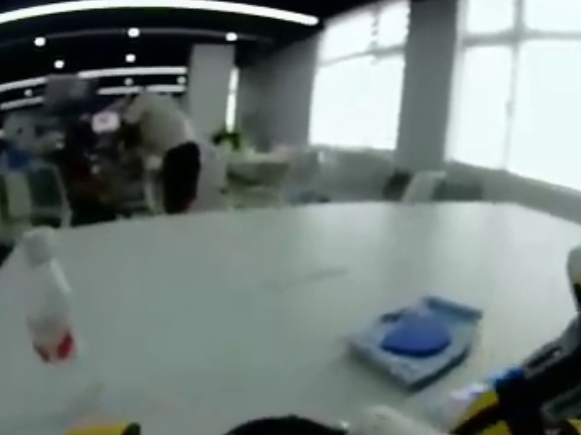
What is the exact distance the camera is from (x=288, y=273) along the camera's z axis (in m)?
0.657

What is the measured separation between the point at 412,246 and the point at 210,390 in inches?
26.29

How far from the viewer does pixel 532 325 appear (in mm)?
457

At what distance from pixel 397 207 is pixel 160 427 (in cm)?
127.3

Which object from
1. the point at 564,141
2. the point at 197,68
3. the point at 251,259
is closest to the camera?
the point at 251,259

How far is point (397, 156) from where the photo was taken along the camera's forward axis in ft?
11.220

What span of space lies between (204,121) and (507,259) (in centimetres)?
547.4

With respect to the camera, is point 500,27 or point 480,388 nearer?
point 480,388

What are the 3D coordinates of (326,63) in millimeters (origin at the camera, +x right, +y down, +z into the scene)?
(408, -2101, 4567)

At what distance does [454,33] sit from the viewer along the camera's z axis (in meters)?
2.672

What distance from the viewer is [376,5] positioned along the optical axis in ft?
11.959

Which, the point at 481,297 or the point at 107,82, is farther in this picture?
the point at 107,82

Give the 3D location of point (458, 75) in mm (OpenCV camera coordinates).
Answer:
(1377, -1290, 2717)

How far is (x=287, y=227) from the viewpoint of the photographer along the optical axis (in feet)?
3.232

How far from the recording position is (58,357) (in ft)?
0.847

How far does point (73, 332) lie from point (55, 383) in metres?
0.113

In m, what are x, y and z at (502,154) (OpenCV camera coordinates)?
(1.595, -0.543, 2.415)

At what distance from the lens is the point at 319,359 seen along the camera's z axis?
1.288ft

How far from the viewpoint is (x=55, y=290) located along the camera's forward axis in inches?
10.32

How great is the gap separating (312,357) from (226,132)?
3289 mm

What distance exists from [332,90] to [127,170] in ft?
9.139

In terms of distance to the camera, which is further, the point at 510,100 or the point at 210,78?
the point at 210,78

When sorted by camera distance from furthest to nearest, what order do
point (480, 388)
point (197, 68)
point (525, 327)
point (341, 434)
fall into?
point (197, 68) → point (525, 327) → point (480, 388) → point (341, 434)
